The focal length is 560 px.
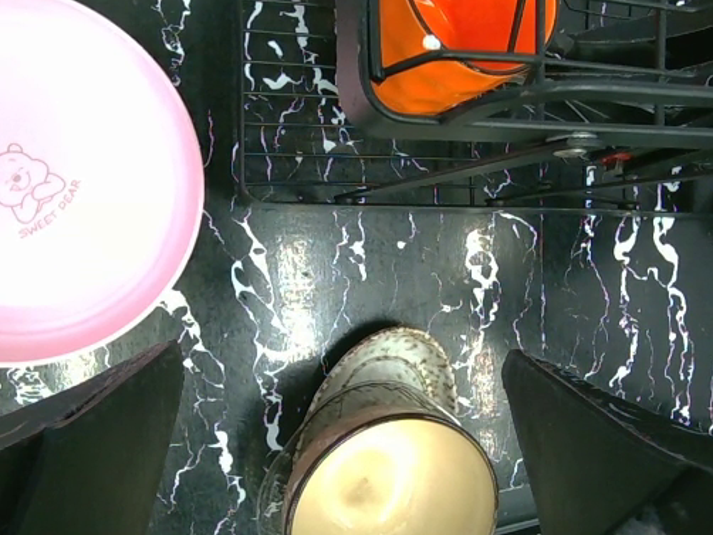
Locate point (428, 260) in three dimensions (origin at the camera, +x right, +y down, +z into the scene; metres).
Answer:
(0.050, -0.005, 0.390)

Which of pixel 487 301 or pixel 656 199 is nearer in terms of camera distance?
pixel 487 301

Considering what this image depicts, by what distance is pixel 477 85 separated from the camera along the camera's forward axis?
28.4 cm

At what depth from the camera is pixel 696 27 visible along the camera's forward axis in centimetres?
26.4

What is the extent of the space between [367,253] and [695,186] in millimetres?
287

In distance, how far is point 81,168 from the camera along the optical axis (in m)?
0.317

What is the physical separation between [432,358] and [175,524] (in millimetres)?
201

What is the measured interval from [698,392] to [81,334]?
0.485m

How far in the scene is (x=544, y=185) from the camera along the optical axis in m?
0.414

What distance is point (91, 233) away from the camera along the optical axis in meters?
0.320

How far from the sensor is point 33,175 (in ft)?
1.020

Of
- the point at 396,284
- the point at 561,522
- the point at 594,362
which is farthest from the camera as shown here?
the point at 594,362

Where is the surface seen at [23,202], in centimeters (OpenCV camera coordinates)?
(-18.8, -3.7, 31.0)

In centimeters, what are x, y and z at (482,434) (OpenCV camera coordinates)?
(9.5, 12.6, 41.2)

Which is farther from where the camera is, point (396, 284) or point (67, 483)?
point (396, 284)

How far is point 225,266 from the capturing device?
13.75 inches

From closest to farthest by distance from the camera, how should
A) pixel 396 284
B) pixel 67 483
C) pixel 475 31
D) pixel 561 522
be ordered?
pixel 67 483
pixel 561 522
pixel 475 31
pixel 396 284

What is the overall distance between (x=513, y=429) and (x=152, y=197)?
0.306 m

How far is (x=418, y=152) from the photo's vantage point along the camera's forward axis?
15.05 inches

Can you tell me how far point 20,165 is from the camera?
30.9cm

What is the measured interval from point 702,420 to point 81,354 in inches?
19.57

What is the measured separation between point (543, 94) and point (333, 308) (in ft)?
0.924

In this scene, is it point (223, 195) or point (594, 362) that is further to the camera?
point (594, 362)
